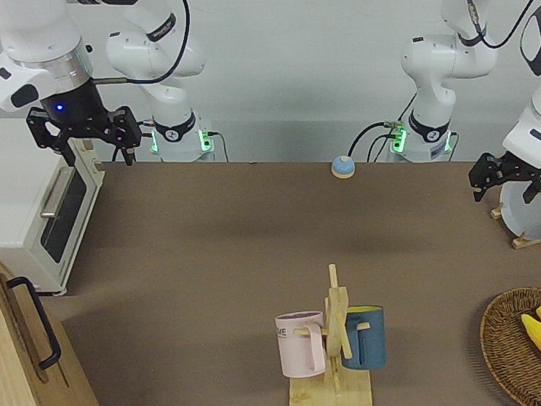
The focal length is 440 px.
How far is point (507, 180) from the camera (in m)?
0.753
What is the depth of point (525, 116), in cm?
64.4
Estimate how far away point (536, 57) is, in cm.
61.6
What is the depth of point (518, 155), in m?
0.638
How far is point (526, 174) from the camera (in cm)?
74.9
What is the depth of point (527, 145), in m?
0.628
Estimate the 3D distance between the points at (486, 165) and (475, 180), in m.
0.037
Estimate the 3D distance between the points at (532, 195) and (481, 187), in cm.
10.3
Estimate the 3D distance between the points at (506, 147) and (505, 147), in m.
0.001
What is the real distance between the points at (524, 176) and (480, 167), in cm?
7.7
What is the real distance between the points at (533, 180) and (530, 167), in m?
0.063
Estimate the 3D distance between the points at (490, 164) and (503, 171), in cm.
3.2
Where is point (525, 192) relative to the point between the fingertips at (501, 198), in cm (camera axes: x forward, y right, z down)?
-0.3, 4.3, -1.0
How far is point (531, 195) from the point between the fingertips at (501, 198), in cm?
5.1
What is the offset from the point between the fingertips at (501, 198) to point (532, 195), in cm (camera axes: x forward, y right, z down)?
-2.5, 4.6, -0.3
